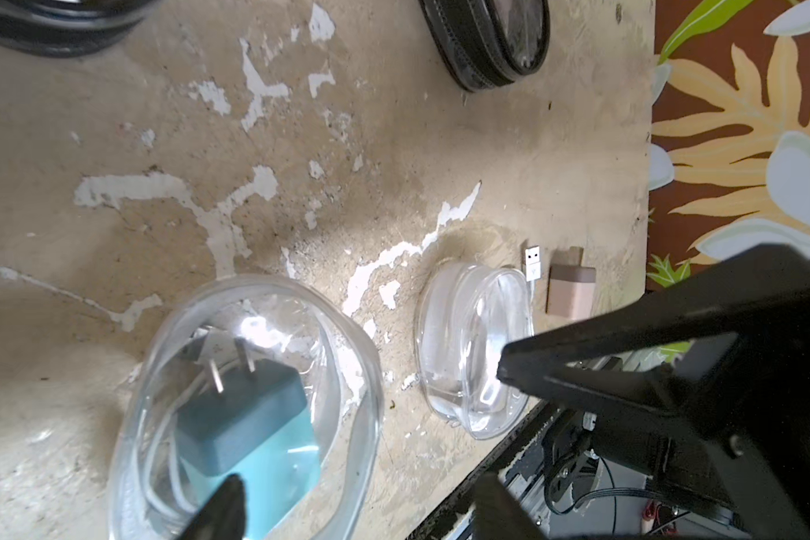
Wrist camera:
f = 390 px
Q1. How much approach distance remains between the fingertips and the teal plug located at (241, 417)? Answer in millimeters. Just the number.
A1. 31

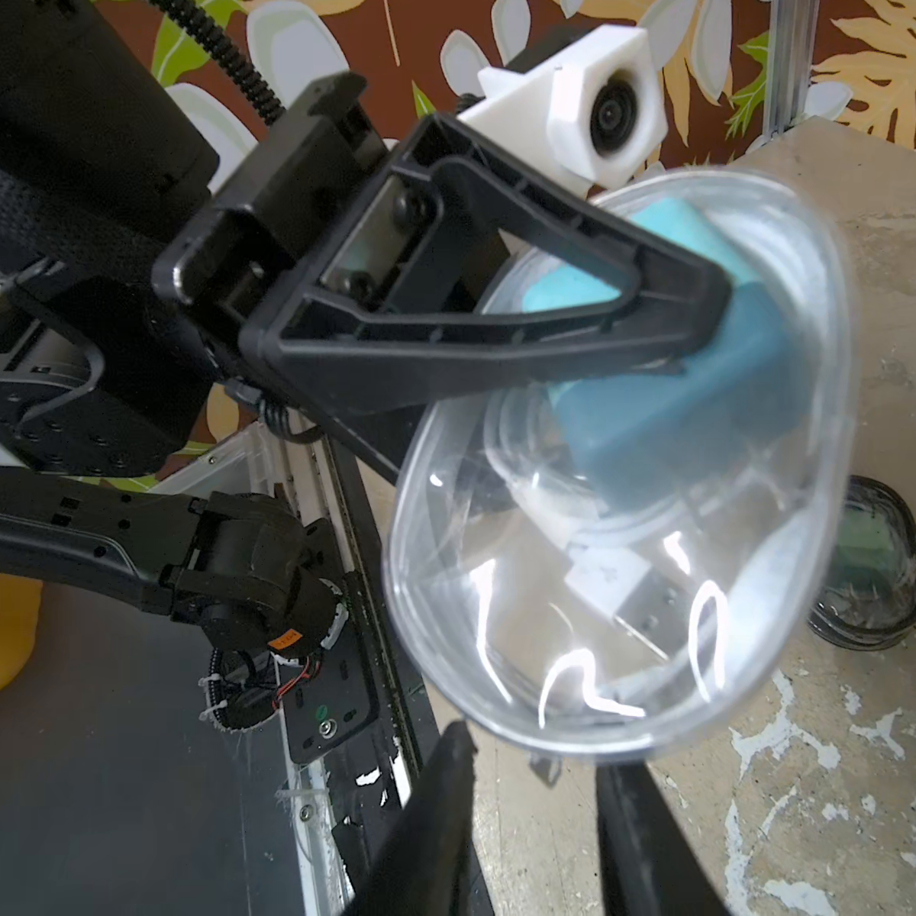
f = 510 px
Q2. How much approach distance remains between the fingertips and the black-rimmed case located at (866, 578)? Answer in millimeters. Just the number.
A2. 199

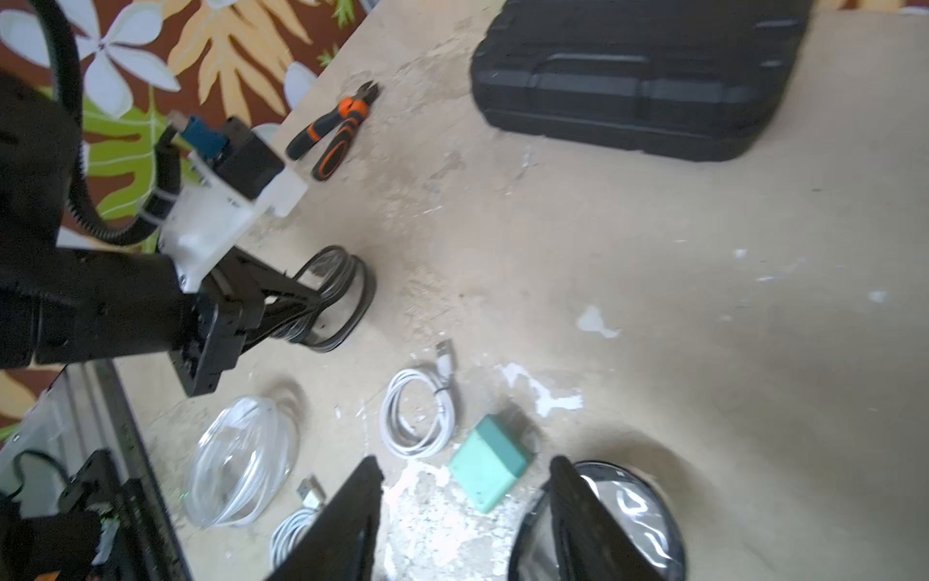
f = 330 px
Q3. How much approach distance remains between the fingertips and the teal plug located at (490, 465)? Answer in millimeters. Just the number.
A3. 85

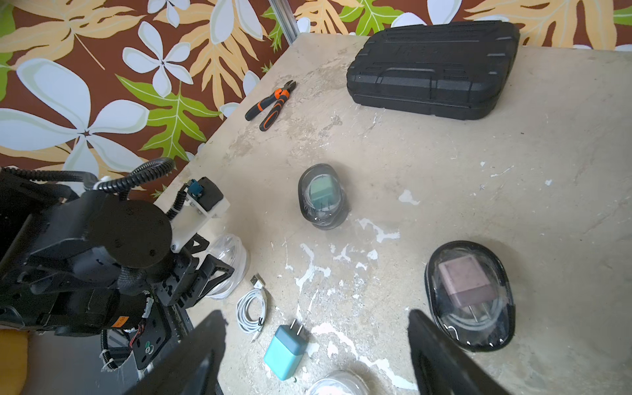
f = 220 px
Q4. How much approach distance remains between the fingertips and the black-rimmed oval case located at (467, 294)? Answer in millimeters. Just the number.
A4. 108

